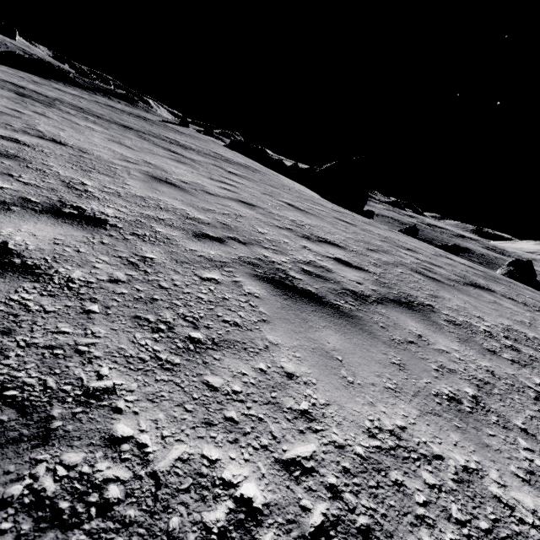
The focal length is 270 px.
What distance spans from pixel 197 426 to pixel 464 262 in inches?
448

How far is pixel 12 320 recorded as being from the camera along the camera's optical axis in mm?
1355

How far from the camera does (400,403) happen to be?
1.79 metres

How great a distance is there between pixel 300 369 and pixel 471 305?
4405mm

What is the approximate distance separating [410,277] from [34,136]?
761cm

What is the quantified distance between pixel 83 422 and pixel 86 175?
411 cm

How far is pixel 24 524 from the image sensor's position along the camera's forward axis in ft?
2.52

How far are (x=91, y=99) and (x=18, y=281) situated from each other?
1382 inches

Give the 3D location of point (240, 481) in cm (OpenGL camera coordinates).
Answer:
(-12, -82, -105)

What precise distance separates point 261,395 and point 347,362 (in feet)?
2.70

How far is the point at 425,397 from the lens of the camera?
6.35 feet

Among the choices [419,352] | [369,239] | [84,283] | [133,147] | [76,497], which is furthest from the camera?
[133,147]

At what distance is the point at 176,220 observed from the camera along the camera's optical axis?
3.56 metres

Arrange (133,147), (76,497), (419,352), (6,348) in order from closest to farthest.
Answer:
(76,497), (6,348), (419,352), (133,147)

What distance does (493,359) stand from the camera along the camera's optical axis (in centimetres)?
293

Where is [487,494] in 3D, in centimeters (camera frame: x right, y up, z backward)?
(111, -115, -138)

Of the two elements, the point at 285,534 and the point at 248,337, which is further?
the point at 248,337

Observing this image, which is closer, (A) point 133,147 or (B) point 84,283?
(B) point 84,283

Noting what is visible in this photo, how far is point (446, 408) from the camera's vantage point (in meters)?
1.90

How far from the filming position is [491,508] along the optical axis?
1.32 metres

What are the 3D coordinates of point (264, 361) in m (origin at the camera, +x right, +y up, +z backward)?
(-0.03, -0.58, -1.71)

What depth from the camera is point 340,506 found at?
1093 mm

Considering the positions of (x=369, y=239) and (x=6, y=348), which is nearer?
(x=6, y=348)
